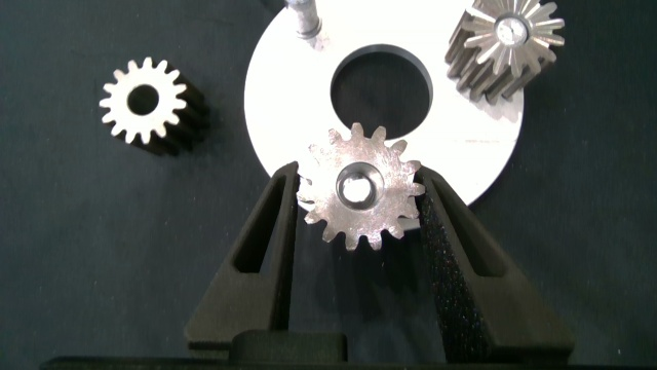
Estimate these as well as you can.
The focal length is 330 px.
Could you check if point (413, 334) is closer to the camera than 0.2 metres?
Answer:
Yes.
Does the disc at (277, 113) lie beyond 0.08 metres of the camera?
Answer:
Yes.
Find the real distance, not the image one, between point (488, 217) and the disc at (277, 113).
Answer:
About 0.116 metres.
